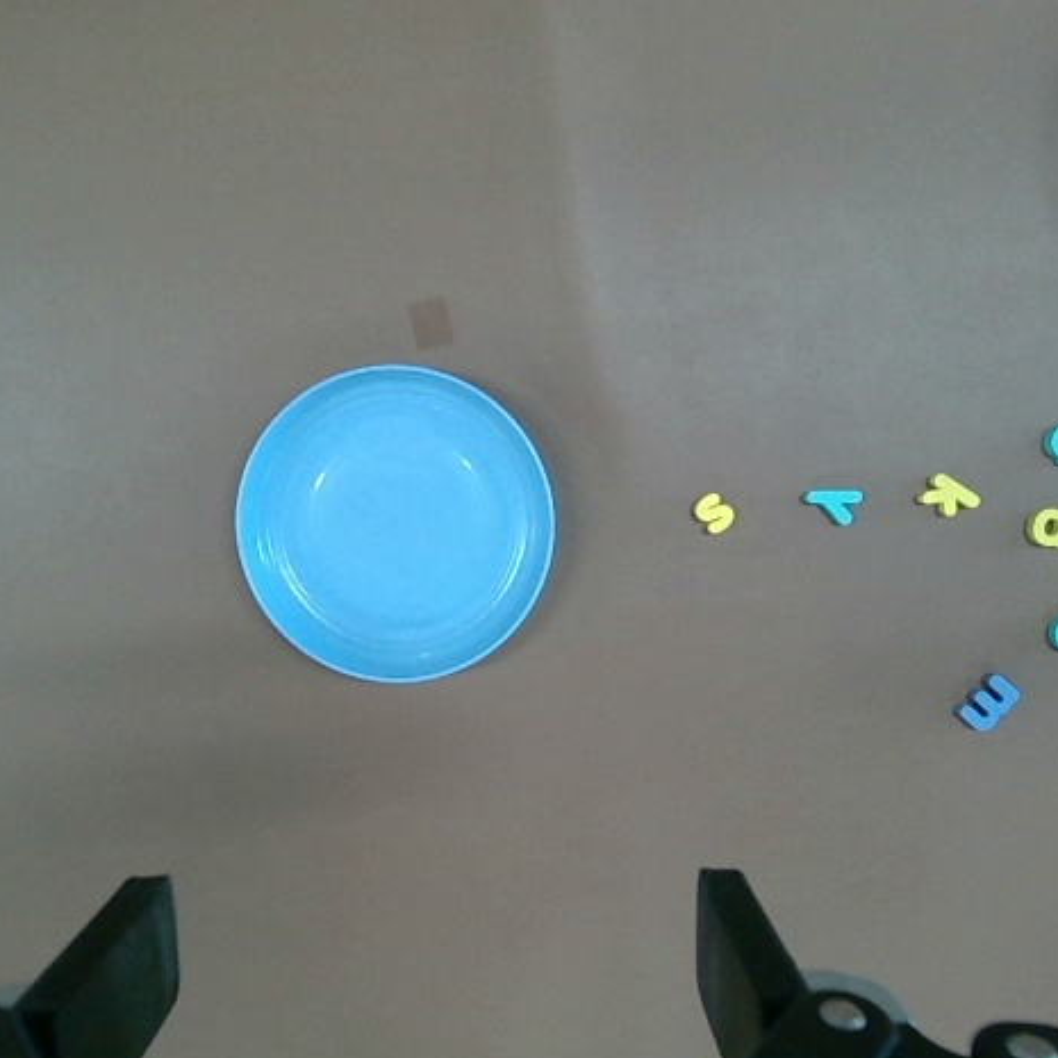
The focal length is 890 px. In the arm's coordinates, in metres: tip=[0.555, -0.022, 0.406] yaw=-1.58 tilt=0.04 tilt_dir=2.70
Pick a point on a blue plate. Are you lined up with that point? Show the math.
Blue plate: pixel (394, 506)
Going straight down, the gripper lands at: (491, 574)
Offset right in the picture ≈ -0.061 m
Offset up in the picture ≈ 0.044 m
Picture right, in the arm's axes = (cos(yaw), sin(yaw)) = (cos(-1.58), sin(-1.58)) = (-0.009, -1.000)
Picture up, in the arm's axes = (-sin(yaw), cos(yaw)) = (1.000, -0.009)
Move = offset right * picture right + offset up * picture up = -0.061 * (-0.009, -1.000) + 0.044 * (1.000, -0.009) = (0.045, 0.061) m
New position = tip + move = (0.555, -0.022) + (0.045, 0.061) = (0.600, 0.039) m
Distance to move = sqrt(0.045^2 + 0.061^2) = 0.076 m
Lined up (within 0.02 m)? 0.076 >= 0.02, so no
